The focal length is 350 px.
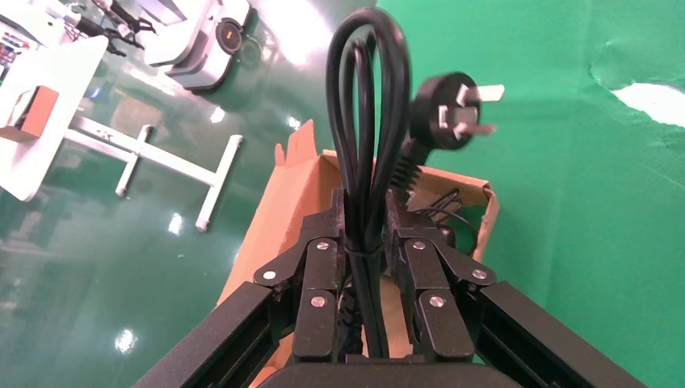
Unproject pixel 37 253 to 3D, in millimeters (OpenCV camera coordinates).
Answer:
(-2314, 417, 2633)

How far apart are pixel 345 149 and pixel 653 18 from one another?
0.33 meters

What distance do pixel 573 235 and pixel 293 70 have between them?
167.2 centimetres

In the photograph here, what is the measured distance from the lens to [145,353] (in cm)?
168.0

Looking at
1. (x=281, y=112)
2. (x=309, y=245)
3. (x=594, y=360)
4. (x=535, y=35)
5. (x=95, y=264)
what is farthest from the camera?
(x=95, y=264)

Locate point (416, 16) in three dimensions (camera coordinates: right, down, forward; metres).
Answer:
(0.090, -0.224, 0.431)

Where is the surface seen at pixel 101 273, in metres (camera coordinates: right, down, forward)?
(-1.449, 0.451, 2.085)

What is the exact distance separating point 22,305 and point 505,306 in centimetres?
343.3

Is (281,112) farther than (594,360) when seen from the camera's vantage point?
Yes

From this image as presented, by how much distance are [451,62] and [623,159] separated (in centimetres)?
19.1

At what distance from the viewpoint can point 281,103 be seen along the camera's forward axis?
67.93 inches

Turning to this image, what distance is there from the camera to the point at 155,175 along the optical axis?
6.946ft

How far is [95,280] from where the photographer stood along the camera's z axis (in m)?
2.10

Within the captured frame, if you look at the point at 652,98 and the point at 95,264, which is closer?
the point at 652,98

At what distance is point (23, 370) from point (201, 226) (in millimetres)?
1674

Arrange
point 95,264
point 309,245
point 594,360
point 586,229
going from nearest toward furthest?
point 594,360 → point 309,245 → point 586,229 → point 95,264

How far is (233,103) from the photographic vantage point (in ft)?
6.31

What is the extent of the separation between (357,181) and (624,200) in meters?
0.24

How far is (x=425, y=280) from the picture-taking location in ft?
0.34

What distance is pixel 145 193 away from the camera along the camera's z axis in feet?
6.92

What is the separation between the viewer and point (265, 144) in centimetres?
169.1

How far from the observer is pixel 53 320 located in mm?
2203

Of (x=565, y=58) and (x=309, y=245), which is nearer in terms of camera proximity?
(x=309, y=245)
